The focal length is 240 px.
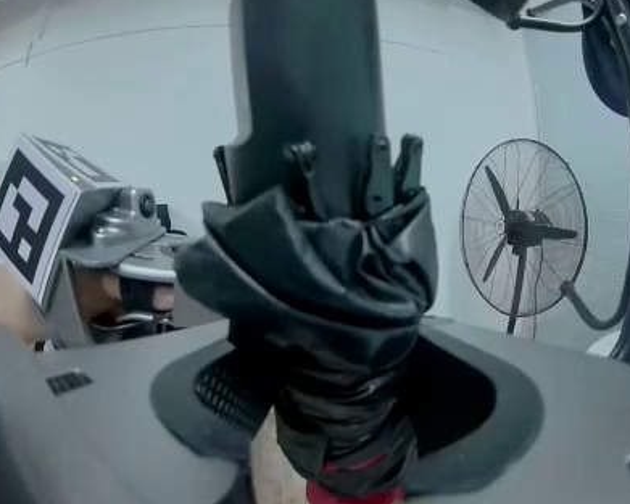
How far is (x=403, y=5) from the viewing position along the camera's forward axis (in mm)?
1045

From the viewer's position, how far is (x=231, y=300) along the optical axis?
0.244ft

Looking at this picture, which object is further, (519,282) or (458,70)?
(458,70)

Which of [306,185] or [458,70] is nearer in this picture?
[306,185]

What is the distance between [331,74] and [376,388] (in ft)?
0.350

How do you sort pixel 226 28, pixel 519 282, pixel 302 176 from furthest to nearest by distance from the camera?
1. pixel 226 28
2. pixel 519 282
3. pixel 302 176

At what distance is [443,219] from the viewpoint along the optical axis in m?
1.388

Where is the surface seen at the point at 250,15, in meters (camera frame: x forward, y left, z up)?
(0.053, 0.023, 0.072)

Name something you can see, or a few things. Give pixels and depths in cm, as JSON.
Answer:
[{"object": "cylindrical handle", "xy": [305, 50], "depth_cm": 5.6}, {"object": "folded black umbrella", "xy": [319, 266], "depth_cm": 6.7}]

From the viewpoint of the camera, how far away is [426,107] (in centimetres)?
123.0

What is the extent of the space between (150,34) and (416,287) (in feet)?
6.576

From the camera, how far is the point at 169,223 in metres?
1.245

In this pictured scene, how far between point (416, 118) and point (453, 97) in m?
0.341

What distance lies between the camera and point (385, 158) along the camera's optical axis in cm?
6.8

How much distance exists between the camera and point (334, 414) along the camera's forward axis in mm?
89

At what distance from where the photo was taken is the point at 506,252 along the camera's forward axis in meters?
0.977

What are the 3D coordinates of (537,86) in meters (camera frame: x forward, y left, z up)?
(0.907, -1.400, 0.963)

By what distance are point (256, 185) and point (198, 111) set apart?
4.895 feet
